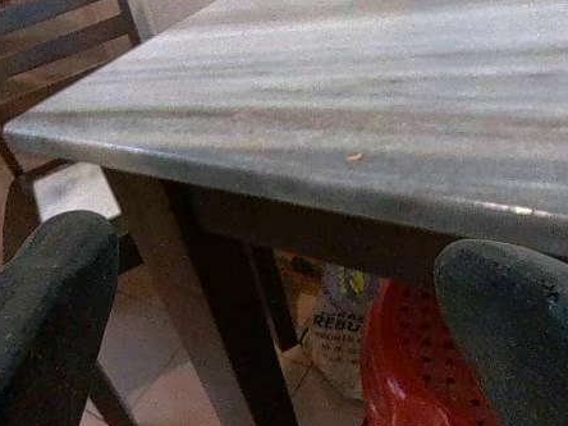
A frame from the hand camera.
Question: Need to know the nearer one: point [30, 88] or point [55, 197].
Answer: point [55, 197]

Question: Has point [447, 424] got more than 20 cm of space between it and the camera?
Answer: Yes

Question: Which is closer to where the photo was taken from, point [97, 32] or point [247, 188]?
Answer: point [247, 188]

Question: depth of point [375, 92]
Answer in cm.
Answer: 26.1

